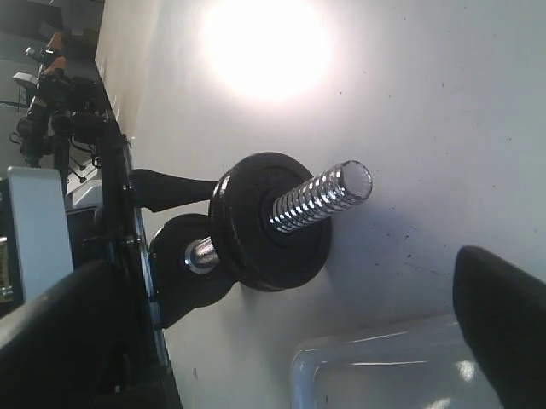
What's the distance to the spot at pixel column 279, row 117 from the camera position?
39.0 cm
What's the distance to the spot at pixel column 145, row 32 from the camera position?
107.3 cm
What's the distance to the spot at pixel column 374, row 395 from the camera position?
24.6 cm
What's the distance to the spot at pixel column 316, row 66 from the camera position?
34.0 cm
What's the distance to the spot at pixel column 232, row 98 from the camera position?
50.0 cm
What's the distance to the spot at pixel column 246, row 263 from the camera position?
23.2 cm
